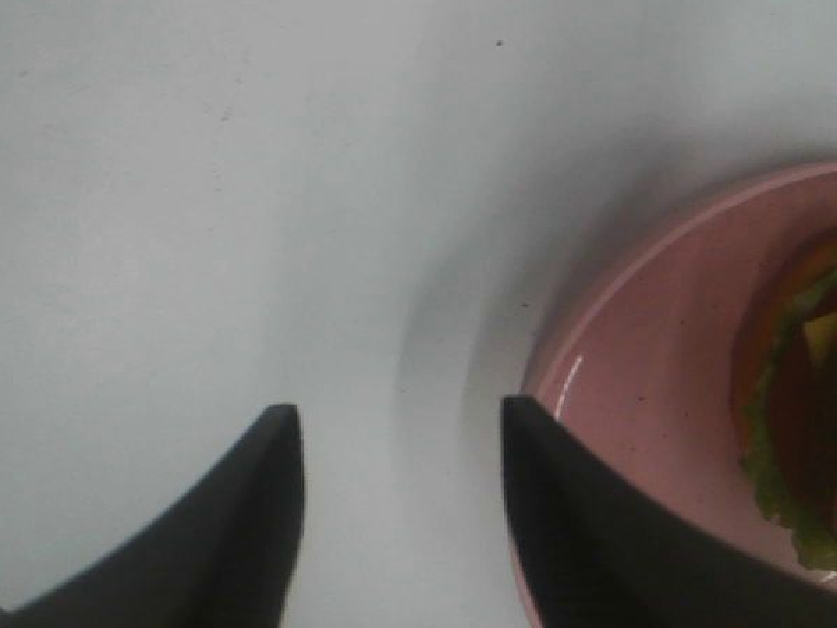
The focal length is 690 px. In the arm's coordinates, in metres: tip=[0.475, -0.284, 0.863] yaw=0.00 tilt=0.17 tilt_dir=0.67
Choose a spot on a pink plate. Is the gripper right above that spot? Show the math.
Pink plate: at (614, 287)
Spot straight below the gripper: (340, 277)
Gap right in the picture: about 0.087 m
Gap up in the picture: about -0.001 m
Picture right, in the arm's axes = (cos(yaw), sin(yaw)) = (cos(0.00), sin(0.00)) = (1.000, 0.000)
Picture up, in the arm's axes = (-sin(yaw), cos(yaw)) = (0.000, 1.000)
Move = gap right * picture right + gap up * picture up = 0.087 * (1.000, 0.000) + (-0.001) * (0.000, 1.000) = (0.087, -0.001) m
Target = tip + move = (0.475, -0.284) + (0.087, -0.001) = (0.562, -0.285) m
Length of the move = sqrt(0.087^2 + (-0.001)^2) = 0.087 m
Lined up (within 0.02 m)? 0.087 >= 0.02, so no
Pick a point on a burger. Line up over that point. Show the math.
Burger: at (788, 364)
Spot straight below the gripper: (340, 277)
Gap right in the picture: about 0.136 m
Gap up in the picture: about -0.022 m
Picture right, in the arm's axes = (cos(yaw), sin(yaw)) = (cos(0.00), sin(0.00)) = (1.000, 0.000)
Picture up, in the arm's axes = (-sin(yaw), cos(yaw)) = (0.000, 1.000)
Move = gap right * picture right + gap up * picture up = 0.136 * (1.000, 0.000) + (-0.022) * (0.000, 1.000) = (0.136, -0.022) m
Target = tip + move = (0.475, -0.284) + (0.136, -0.022) = (0.611, -0.306) m
Length of the move = sqrt(0.136^2 + (-0.022)^2) = 0.138 m
Lined up to begin with (within 0.02 m)? 0.138 >= 0.02, so no
